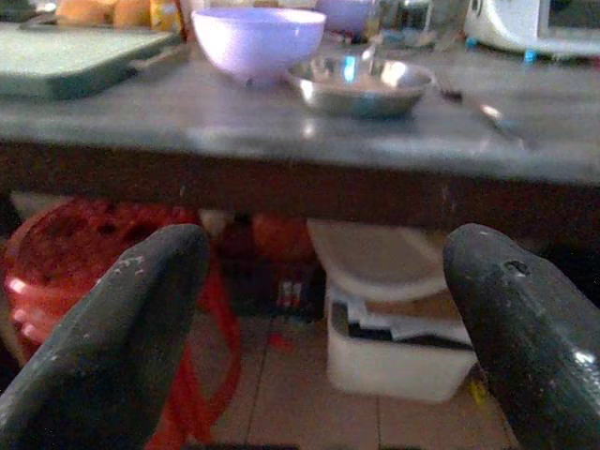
I'd like the distance from the camera to point (x=405, y=43).
Answer:
approx. 61.1 centimeters
What's the z-distance of point (x=517, y=292) from the camera?
Answer:
approx. 6.9 centimeters
Depth to point (x=272, y=128), please.
Answer:
approx. 27.7 centimeters
Tell me which of point (x=554, y=172) and point (x=303, y=353) is more distant from the lens.
Answer:
point (x=303, y=353)
Give me the range from the camera to point (x=326, y=392).
Answer:
approx. 82.4 centimeters
